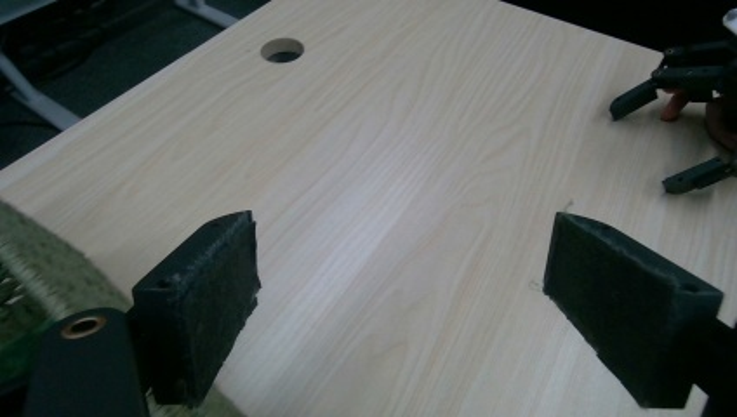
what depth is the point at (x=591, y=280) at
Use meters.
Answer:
0.080 m
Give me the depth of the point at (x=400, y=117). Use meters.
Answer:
0.372 m
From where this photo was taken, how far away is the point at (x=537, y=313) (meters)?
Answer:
0.264 m
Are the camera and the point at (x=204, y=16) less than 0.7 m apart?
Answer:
no
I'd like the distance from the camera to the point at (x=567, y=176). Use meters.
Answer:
0.334 m
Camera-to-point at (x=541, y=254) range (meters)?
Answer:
0.290 m
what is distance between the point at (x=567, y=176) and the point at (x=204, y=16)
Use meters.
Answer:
1.806 m
